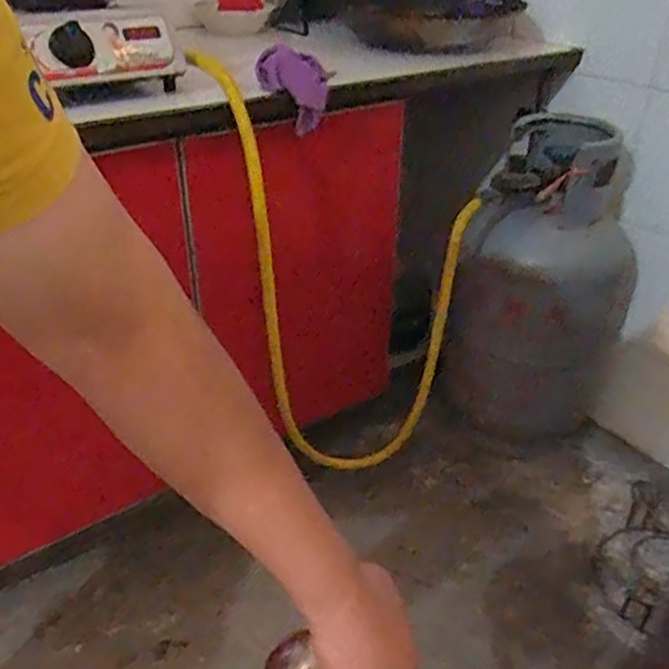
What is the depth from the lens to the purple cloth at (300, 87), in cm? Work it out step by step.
Opposite edges: (262, 52), (318, 124)
Physical size across the line of sight: about 13.0 cm
Size in pixels = sqrt((318 - 262)^2 + (124 - 52)^2) = 91 px
Focal length: about 670 px
Depth = focal length * physical size / size in pixels = 670 * 13.0 / 91 = 95.7 cm
